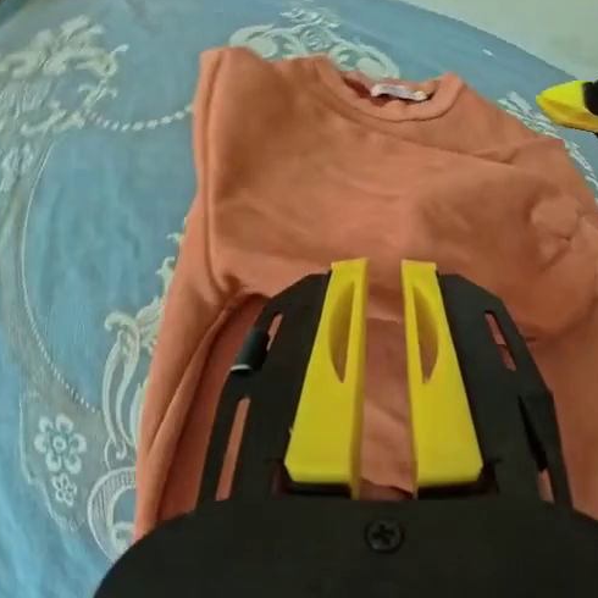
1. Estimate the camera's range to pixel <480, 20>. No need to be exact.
The image puts pixel <480, 20> at a depth of 24 inches.
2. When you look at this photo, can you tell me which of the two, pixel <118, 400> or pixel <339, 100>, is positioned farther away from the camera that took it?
Of pixel <118, 400> and pixel <339, 100>, the one farther from the camera is pixel <339, 100>.
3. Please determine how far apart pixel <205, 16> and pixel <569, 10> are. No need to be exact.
As the crow flies, pixel <205, 16> to pixel <569, 10> is 35 inches.
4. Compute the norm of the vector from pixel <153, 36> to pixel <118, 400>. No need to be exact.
Pixel <153, 36> and pixel <118, 400> are 19 inches apart.
